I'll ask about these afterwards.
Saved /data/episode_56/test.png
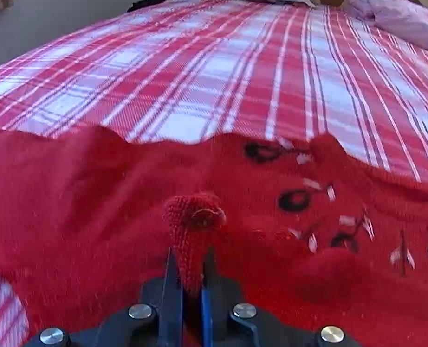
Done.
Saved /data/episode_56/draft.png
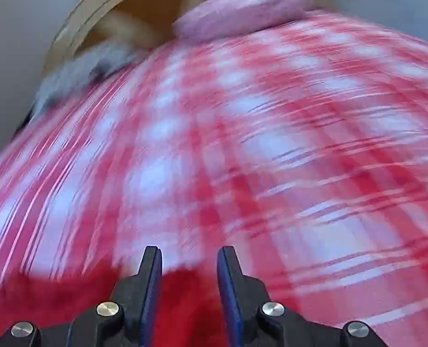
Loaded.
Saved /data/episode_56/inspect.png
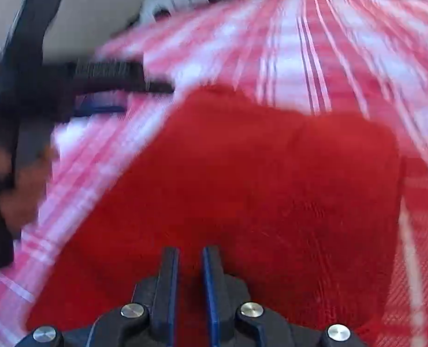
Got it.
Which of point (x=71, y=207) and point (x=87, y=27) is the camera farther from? point (x=87, y=27)
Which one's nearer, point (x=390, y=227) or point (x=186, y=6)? point (x=390, y=227)
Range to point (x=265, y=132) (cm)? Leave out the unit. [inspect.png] 19.1
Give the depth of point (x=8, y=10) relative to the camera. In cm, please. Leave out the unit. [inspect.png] 116.2
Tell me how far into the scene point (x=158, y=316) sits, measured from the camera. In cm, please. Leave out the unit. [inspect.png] 7.3
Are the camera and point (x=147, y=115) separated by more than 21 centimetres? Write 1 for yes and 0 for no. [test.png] 1
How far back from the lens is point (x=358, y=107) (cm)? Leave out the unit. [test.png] 33.1
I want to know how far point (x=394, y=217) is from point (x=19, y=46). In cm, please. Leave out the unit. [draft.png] 207.8
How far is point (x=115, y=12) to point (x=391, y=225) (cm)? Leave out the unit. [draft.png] 166.4
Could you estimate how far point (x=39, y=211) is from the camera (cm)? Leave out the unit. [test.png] 17.2
